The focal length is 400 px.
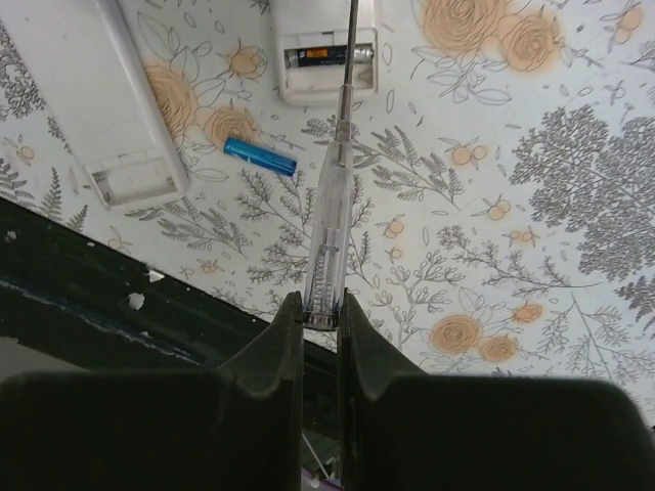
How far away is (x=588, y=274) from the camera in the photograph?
0.941ft

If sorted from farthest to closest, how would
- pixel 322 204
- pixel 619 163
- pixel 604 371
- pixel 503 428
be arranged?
pixel 604 371 > pixel 619 163 > pixel 322 204 > pixel 503 428

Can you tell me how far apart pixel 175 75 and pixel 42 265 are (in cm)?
17.2

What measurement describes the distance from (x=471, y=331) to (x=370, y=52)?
21.5 cm

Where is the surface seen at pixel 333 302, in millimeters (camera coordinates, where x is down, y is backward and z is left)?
(16, -125, -2)

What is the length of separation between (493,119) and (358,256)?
119mm

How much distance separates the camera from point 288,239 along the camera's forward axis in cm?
27.1

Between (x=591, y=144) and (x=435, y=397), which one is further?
(x=591, y=144)

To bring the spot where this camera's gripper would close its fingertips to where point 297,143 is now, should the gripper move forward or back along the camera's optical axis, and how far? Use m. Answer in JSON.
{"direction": "forward", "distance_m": 0.090}

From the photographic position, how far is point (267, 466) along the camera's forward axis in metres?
0.060

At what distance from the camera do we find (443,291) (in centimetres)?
29.2

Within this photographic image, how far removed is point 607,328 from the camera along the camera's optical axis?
311mm

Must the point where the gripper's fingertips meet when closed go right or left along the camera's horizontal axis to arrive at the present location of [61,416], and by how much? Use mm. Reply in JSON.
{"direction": "left", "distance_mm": 20}

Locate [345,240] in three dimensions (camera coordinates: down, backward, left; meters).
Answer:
(-0.003, -0.129, -0.006)

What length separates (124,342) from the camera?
1.022 ft

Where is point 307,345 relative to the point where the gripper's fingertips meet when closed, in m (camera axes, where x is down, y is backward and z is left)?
(0.057, -0.170, 0.015)

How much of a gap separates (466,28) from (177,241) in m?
0.216

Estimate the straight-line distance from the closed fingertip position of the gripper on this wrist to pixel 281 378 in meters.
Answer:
0.078

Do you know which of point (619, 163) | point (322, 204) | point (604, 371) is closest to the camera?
point (322, 204)

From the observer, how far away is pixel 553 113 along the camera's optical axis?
23.2 cm

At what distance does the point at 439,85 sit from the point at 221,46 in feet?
0.397

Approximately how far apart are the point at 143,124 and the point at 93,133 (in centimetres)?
2.9

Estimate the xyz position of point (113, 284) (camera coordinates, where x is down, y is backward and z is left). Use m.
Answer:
(0.025, -0.291, 0.156)

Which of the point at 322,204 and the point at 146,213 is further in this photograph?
the point at 146,213

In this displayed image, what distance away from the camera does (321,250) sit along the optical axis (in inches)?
5.02

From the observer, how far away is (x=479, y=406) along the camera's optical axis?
1.27 inches

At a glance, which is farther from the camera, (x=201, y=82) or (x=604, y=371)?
(x=604, y=371)
